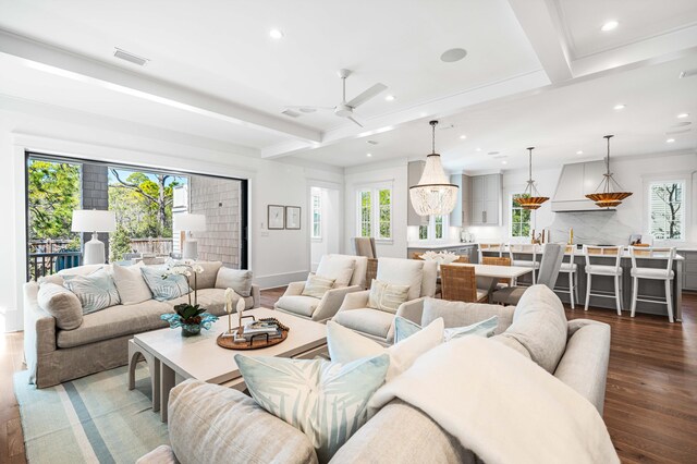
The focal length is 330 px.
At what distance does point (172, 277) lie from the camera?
11.9 feet

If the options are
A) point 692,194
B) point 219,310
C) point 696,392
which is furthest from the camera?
point 692,194

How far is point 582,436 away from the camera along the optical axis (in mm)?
793

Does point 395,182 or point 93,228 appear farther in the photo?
point 395,182

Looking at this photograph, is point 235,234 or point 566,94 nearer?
point 566,94

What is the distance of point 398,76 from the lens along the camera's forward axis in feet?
11.3

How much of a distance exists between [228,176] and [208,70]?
9.55 ft

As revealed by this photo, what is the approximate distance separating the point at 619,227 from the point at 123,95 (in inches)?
373

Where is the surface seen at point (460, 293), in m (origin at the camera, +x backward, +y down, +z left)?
(-3.46, 0.65, -1.19)

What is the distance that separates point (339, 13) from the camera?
2447 mm

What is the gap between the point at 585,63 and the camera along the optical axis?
3.05m

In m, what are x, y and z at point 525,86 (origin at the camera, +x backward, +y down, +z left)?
(-3.39, -1.51, -1.84)

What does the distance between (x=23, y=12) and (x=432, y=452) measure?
3.76m

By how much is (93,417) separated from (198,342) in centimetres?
75

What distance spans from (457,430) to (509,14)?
2888mm

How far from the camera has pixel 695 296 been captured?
591 centimetres

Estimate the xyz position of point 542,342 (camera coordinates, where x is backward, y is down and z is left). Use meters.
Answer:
(-1.20, 0.41, -0.71)

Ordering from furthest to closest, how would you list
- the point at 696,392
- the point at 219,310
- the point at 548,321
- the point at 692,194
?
the point at 692,194 > the point at 219,310 > the point at 696,392 > the point at 548,321

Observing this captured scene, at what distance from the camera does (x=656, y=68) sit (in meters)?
3.20

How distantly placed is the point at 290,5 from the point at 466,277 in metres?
2.86

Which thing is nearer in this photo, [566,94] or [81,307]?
[81,307]

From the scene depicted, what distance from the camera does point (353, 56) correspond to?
120 inches

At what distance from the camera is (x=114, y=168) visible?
503 cm
